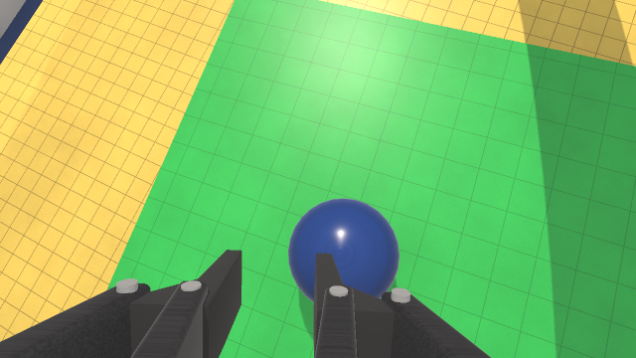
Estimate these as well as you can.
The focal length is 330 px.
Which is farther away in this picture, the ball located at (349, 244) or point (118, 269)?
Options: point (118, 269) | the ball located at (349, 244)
point (118, 269)
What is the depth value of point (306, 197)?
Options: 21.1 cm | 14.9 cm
21.1 cm
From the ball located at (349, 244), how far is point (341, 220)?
1.2 cm
